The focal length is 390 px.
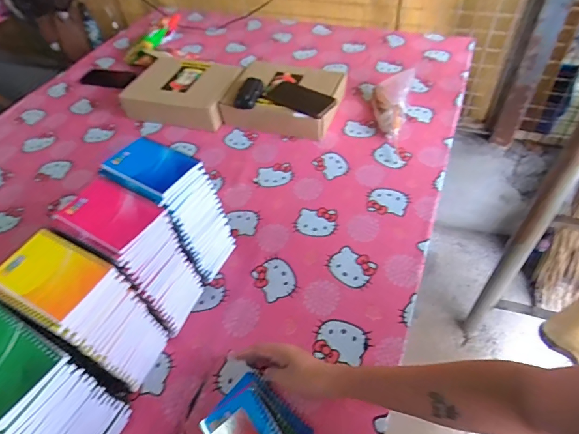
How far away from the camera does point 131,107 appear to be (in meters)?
1.04

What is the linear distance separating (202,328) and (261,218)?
25.4cm

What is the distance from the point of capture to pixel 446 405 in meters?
0.45

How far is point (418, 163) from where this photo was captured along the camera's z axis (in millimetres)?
882

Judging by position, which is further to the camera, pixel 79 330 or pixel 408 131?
pixel 408 131

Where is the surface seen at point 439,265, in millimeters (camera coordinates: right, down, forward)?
(677, 220, 1742)

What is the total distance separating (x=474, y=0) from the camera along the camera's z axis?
1449 mm

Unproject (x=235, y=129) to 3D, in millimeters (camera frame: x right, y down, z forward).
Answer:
(-142, -229, 1004)

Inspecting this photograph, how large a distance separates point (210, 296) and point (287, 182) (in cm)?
31.5

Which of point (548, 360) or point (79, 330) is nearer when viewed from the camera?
point (79, 330)

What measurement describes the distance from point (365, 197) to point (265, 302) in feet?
1.06

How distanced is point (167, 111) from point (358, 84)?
0.56 metres

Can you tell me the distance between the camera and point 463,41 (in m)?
1.29

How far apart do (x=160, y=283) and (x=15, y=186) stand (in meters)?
0.62

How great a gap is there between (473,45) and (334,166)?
2.755 ft

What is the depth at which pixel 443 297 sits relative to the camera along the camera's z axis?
65.50 inches

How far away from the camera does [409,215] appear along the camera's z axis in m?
0.78

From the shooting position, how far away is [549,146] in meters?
1.62

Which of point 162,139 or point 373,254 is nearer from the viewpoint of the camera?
point 373,254

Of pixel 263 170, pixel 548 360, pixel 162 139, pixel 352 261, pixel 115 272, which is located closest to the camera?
pixel 115 272

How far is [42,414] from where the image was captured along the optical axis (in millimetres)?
410

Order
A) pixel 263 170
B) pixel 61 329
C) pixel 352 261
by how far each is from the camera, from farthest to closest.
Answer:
1. pixel 263 170
2. pixel 352 261
3. pixel 61 329

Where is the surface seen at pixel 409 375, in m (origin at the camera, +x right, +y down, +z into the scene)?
(0.146, 0.193, 0.469)
